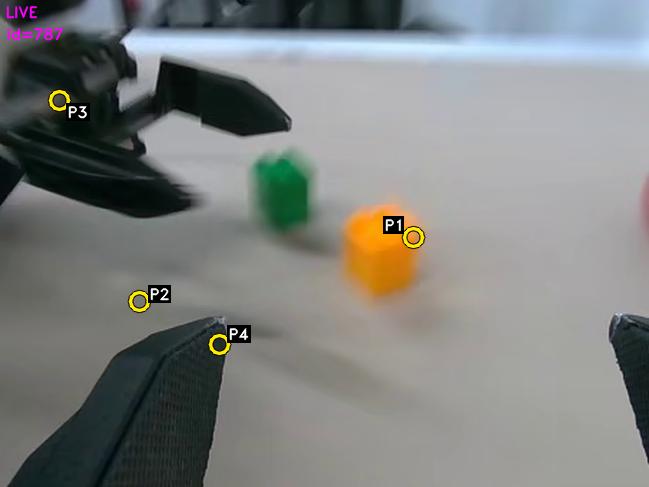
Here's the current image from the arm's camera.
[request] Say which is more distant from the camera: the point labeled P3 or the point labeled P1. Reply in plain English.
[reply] The farther one is the point labeled P1.
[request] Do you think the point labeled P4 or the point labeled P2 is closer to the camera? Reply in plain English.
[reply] The point labeled P4 is nearer the lens.
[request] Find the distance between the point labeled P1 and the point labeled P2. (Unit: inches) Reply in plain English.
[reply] About 6.1 inches apart.
